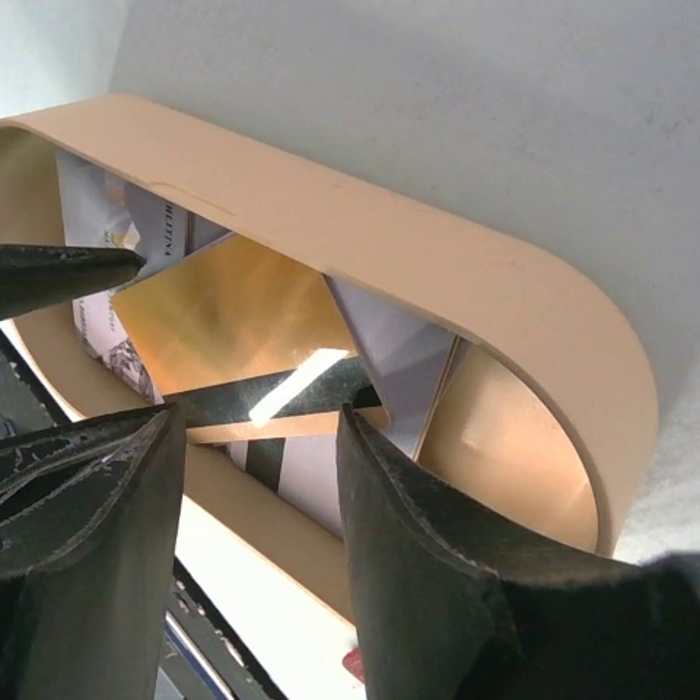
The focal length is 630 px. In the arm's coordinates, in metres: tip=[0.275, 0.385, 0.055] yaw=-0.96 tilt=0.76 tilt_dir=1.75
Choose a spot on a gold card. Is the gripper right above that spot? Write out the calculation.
Gold card: pixel (232, 321)
Spot straight below the gripper: (290, 397)
Offset right in the image ≈ -0.019 m
Offset up in the image ≈ 0.015 m
Image right, in the arm's axes = (cos(yaw), sin(yaw)) = (cos(-0.96), sin(-0.96)) = (0.574, -0.819)
Image up, in the arm's axes = (-sin(yaw), cos(yaw)) = (0.819, 0.574)
Move = offset right × image right + offset up × image up = -0.019 × (0.574, -0.819) + 0.015 × (0.819, 0.574) = (0.001, 0.024) m
New position = tip + move = (0.275, 0.385) + (0.001, 0.024) = (0.276, 0.409) m
Length of the move = √(0.001² + 0.024²) = 0.024 m
Lined up (within 0.02 m)? 0.024 ≥ 0.02, so no
